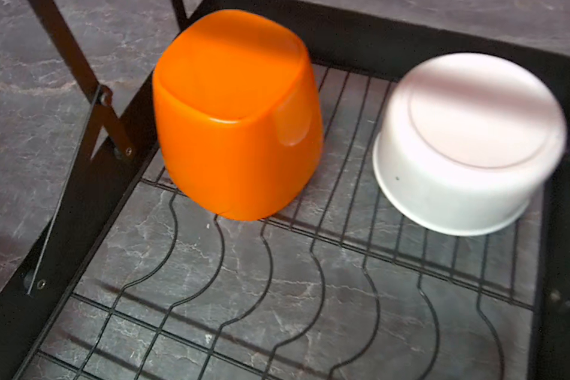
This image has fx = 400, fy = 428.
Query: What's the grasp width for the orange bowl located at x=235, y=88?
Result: 10.1cm.
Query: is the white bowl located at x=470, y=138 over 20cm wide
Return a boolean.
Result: False
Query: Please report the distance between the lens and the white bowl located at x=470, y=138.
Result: 23.3cm.
